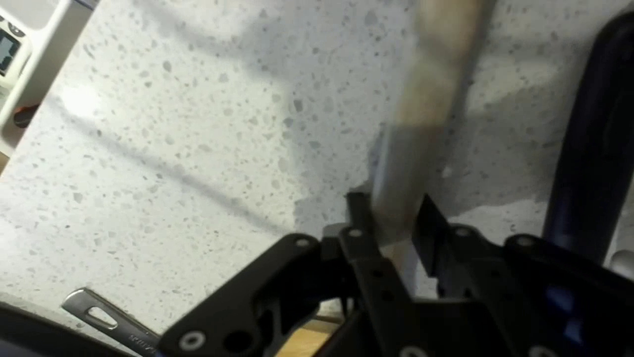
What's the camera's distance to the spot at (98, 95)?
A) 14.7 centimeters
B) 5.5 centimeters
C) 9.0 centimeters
A
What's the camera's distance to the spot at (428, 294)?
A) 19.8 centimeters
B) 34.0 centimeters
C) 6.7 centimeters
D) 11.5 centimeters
A
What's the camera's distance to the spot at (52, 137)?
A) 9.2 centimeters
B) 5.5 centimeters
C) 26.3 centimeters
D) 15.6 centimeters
D
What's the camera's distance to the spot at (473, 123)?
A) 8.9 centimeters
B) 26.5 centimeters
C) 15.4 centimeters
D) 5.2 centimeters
C
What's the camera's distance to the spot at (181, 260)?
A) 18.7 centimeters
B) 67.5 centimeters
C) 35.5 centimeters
A
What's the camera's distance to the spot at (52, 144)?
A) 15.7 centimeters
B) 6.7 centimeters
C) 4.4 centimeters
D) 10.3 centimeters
A
